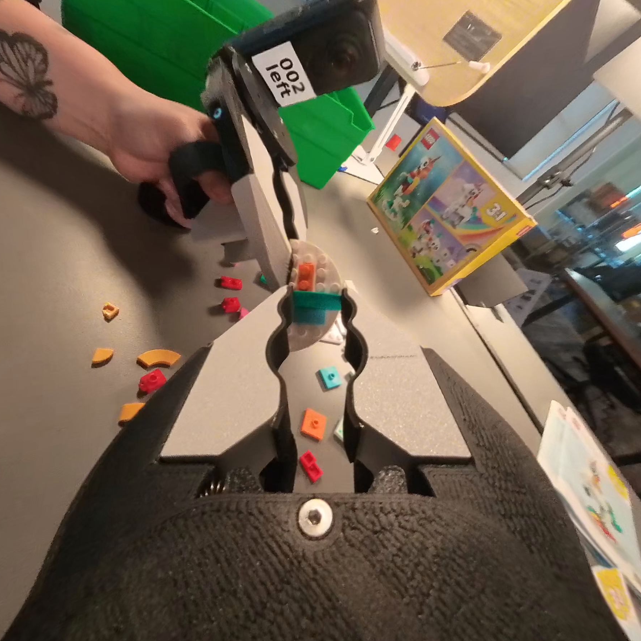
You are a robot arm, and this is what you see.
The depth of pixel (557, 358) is 290.1 cm.
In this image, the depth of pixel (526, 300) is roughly 205.7 cm.
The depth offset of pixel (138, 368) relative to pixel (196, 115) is -2.7 cm.
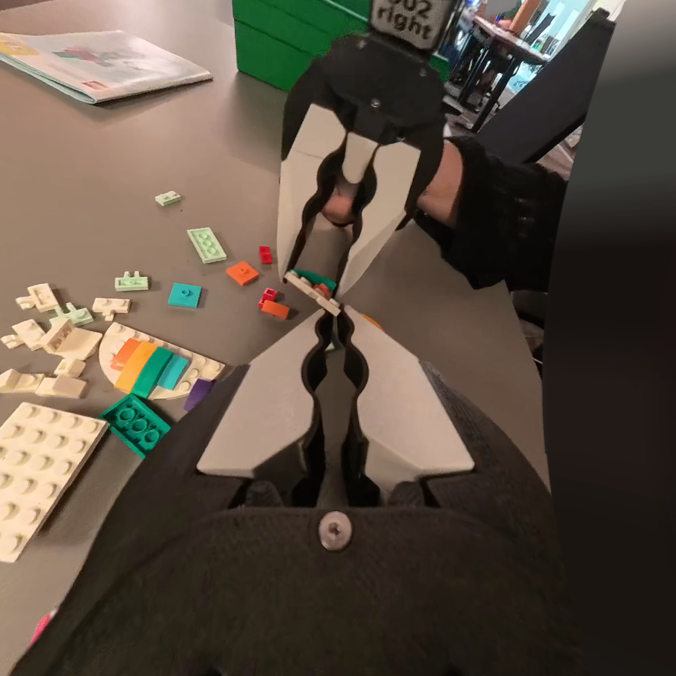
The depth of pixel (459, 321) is 25.2 cm.
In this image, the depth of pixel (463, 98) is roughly 378.1 cm.
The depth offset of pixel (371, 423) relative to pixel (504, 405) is -14.0 cm.
